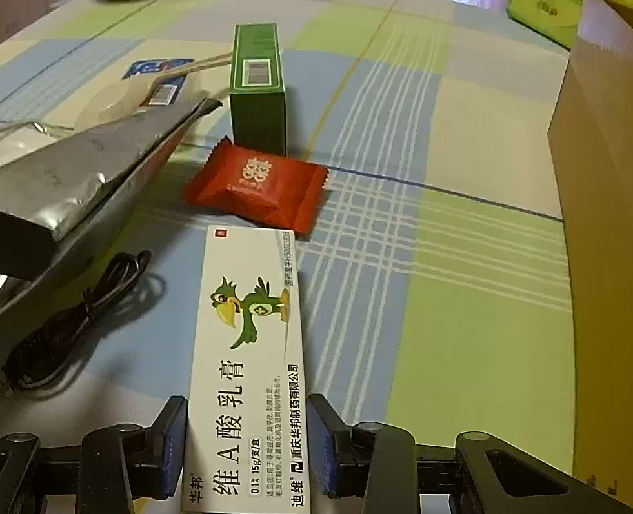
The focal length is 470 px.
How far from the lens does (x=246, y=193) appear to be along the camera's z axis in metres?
0.25

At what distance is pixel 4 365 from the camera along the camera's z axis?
17.3cm

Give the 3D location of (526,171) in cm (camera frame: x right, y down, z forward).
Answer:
(14.7, -6.0, 31.2)

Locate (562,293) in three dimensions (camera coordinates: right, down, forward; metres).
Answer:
(0.134, 0.017, 0.238)

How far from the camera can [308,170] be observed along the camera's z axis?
0.26 m

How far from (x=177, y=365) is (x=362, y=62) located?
12.91 inches

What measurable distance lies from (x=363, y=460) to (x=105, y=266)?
0.18 metres

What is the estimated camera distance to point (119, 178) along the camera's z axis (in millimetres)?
189

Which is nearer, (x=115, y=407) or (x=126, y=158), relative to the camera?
(x=115, y=407)

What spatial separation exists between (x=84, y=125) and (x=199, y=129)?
8.1cm

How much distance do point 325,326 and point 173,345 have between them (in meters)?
0.07

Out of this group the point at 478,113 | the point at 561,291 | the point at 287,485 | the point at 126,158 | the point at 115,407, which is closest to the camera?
the point at 287,485

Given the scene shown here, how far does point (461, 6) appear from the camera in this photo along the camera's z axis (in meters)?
0.58

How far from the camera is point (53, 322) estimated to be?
0.19 metres

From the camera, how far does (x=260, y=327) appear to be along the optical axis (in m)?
0.16

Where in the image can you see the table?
(473, 296)

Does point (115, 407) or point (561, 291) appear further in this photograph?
point (561, 291)

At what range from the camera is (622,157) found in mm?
190
